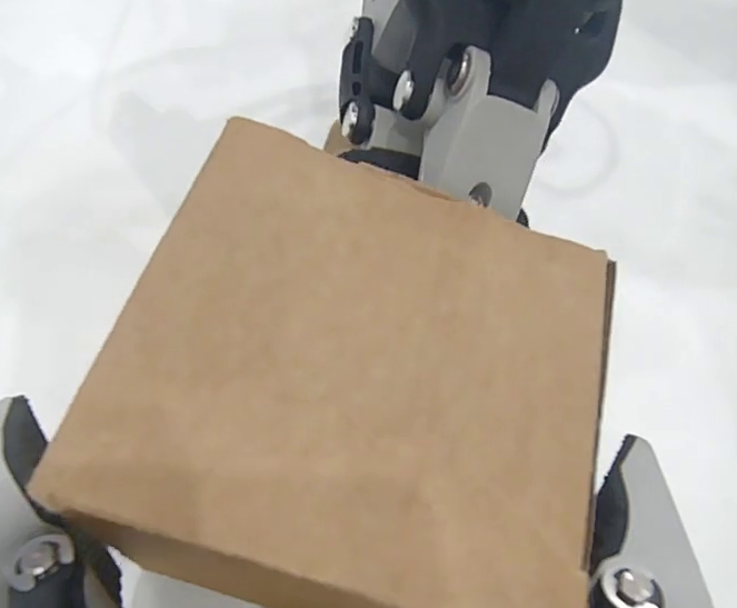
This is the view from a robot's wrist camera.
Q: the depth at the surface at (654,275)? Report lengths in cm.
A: 22.9 cm
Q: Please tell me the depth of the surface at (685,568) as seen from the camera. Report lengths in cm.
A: 8.1 cm
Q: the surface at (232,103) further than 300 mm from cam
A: no
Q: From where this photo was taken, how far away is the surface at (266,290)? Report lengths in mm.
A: 86 mm
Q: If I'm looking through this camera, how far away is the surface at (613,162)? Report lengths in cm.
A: 26.4 cm
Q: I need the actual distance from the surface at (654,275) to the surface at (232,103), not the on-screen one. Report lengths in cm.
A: 18.7 cm
